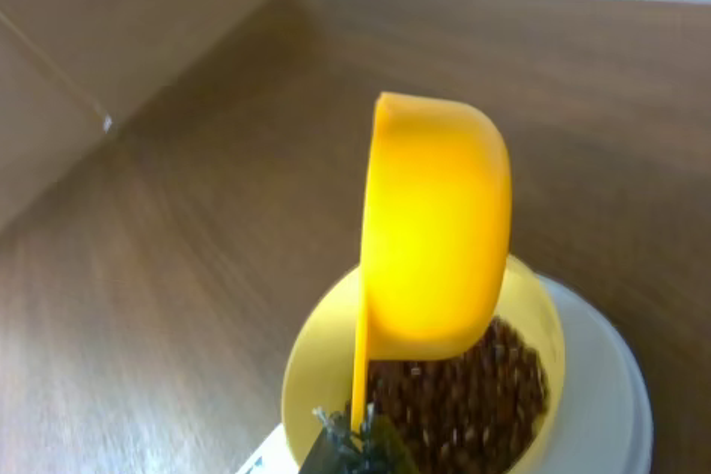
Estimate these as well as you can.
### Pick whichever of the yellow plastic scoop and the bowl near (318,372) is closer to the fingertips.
The yellow plastic scoop.

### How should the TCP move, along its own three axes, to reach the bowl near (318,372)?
Left 0.9 inches / down 2.8 inches / forward 4.5 inches.

